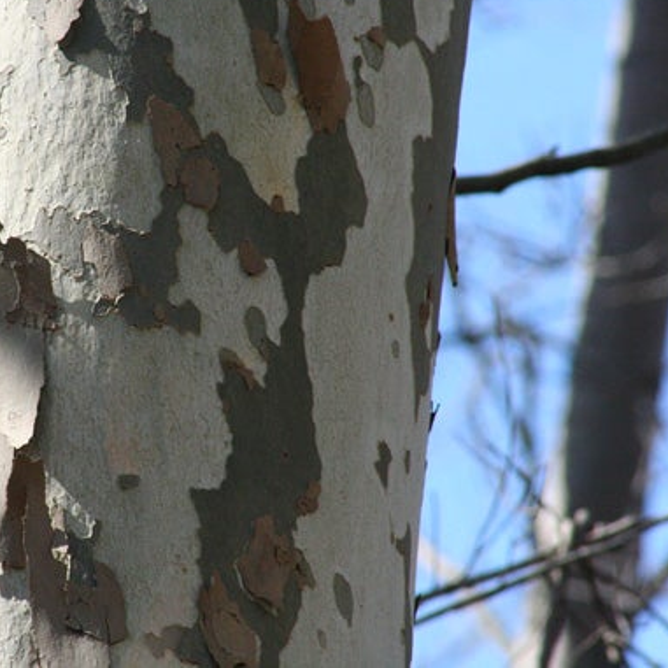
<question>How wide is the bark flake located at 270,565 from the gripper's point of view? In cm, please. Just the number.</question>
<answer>3.8</answer>
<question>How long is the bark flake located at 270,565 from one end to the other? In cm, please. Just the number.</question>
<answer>5.3</answer>
